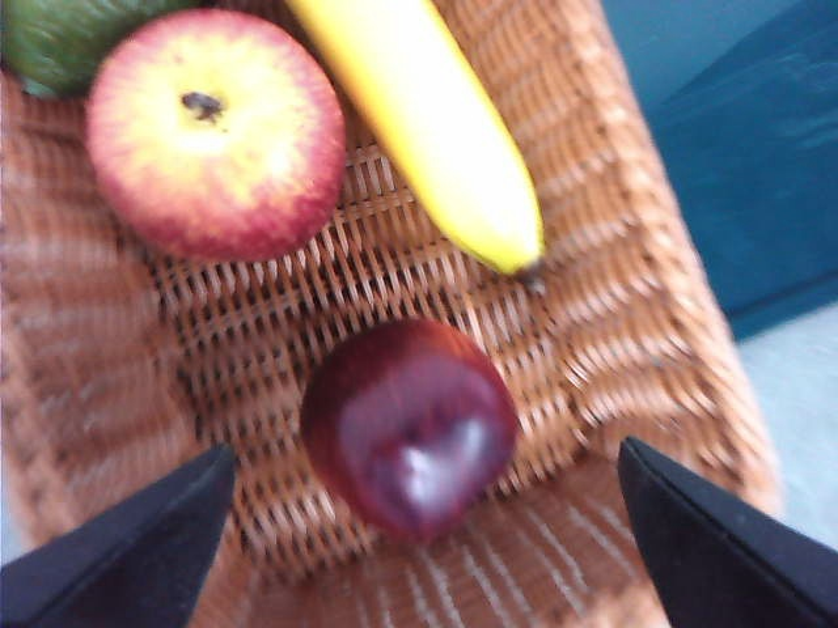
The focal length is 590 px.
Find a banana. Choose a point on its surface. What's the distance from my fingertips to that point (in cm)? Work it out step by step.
Where the fingertips would meet: at (433, 457), depth ≈ 12.3 cm
Banana: at (432, 130), depth ≈ 18.4 cm
Forward = object depth - fingertip depth = 18.4 - 12.3 = 6.1 cm
Right of the fingertips ≈ 0.0 cm
Down from the fingertips ≈ -8.7 cm
Distance = sqrt(forward^2 + right^2 + down^2) = sqrt(6.1^2 + 0.0^2 + (-8.7)^2) = 10.6 cm
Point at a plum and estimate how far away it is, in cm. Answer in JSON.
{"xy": [410, 425], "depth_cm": 15.3}
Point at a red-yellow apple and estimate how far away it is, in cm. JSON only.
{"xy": [215, 130], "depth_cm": 14.9}
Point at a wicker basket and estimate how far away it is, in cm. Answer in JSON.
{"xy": [627, 327], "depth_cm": 19.2}
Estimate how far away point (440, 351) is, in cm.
16.4
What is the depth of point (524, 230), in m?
0.187
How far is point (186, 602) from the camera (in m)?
0.104
